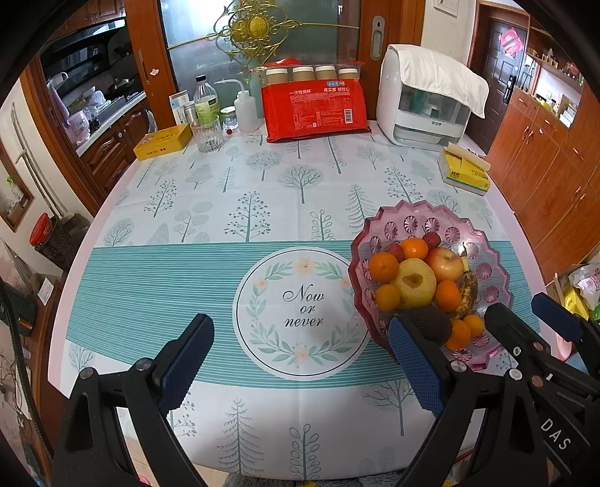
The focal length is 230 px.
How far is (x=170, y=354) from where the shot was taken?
2.94 inches

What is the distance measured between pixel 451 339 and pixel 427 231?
18.7 centimetres

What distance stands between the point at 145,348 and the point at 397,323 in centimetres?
35.7

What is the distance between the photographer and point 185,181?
48.7 centimetres

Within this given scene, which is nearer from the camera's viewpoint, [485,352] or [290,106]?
[485,352]

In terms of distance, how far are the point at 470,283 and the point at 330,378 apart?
0.24m

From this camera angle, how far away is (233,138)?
0.59 metres

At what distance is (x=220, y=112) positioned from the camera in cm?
58.2

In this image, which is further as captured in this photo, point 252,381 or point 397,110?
point 397,110

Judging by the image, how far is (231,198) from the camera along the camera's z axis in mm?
445

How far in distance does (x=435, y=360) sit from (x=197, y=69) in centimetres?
87.0

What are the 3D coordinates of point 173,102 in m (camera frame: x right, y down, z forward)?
(-0.415, -0.502, 0.557)

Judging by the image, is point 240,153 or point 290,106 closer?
point 290,106

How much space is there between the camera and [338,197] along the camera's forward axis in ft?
1.44

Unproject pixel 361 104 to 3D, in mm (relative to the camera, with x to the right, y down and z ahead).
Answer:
(172, -411, 519)

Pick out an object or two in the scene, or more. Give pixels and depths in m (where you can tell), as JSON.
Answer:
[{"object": "pink glass bowl", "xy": [495, 262]}, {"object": "yellow tin", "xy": [162, 141], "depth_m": 0.544}, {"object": "yellow tissue pack", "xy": [465, 172], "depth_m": 0.427}, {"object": "white appliance", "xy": [428, 109], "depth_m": 0.441}, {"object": "red packet", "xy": [315, 112], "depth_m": 0.508}]

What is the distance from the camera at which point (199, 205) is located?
44.0cm

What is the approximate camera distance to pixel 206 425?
226 mm
